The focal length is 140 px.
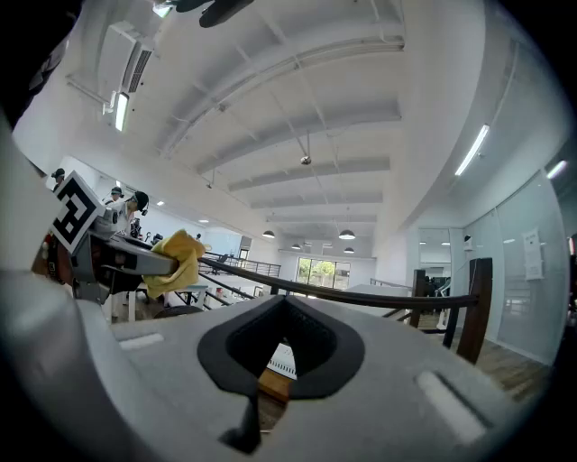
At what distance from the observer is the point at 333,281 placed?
5931 millimetres

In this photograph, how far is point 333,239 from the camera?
6.53 metres

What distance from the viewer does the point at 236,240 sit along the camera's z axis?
6.02m

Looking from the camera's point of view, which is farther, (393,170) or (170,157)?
(170,157)

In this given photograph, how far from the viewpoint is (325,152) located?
298.0 cm

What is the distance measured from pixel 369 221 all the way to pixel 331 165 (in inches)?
124.24

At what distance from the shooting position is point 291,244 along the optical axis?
687.7 centimetres

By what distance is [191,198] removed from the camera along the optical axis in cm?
428.9

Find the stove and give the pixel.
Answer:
(281, 362)

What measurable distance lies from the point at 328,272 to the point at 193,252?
665.9 cm

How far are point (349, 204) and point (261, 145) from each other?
348.5 cm

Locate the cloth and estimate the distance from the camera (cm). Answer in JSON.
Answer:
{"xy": [189, 250], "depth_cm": 17.5}

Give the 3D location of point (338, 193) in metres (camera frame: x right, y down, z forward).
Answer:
(1.825, -1.156, 4.379)

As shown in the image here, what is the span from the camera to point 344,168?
10.667ft

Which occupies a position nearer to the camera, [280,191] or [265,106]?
[265,106]

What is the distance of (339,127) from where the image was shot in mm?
2003

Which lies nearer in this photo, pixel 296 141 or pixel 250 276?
pixel 250 276

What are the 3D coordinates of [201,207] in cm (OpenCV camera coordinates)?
(-306.1, -75.3, 454.3)

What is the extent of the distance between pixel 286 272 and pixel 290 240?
5.411 ft
